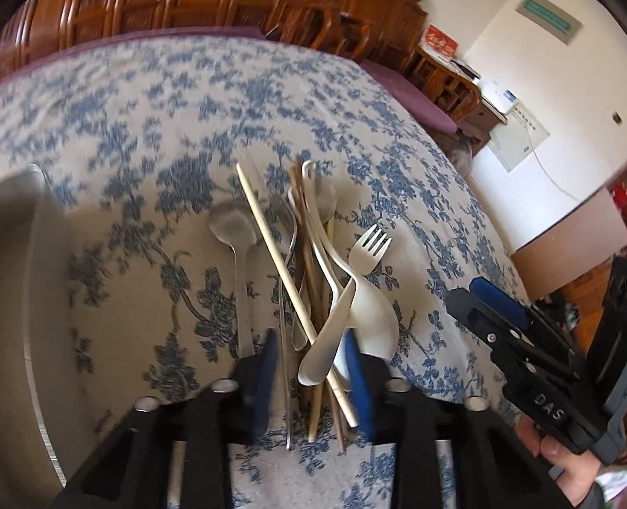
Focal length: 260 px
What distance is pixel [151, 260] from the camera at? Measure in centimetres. Roughly 14.6 centimetres.
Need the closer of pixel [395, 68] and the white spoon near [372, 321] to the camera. The nearer one is the white spoon near [372, 321].
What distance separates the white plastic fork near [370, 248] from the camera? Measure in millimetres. 217 millimetres or so.
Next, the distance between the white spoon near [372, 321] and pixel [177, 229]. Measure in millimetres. Just about 142 millimetres.
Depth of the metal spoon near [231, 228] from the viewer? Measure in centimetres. Close to 18.0 centimetres.
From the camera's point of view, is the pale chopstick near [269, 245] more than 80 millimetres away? yes
